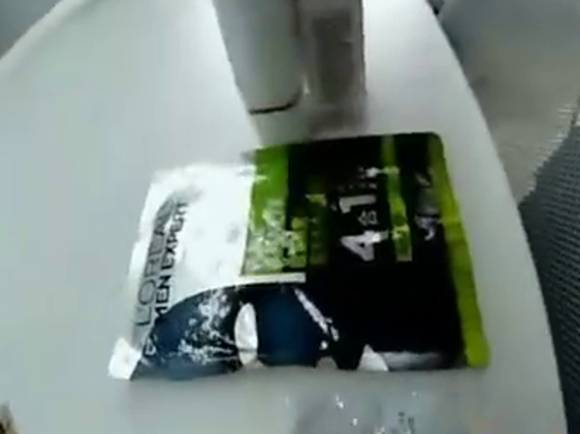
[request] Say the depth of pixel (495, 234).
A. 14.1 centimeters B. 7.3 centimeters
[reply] A
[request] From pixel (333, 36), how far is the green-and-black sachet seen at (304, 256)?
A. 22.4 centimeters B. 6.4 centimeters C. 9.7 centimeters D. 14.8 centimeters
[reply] C
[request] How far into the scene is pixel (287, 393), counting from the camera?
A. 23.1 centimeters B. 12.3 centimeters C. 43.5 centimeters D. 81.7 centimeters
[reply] B
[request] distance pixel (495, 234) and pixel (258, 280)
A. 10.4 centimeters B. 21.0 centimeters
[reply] A
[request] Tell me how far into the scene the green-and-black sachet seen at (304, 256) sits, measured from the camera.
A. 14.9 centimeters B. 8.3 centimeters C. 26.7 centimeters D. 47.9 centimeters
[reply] A
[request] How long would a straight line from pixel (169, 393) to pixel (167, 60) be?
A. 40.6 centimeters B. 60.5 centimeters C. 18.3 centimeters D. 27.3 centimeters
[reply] D
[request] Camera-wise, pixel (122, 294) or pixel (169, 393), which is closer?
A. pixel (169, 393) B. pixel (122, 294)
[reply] A
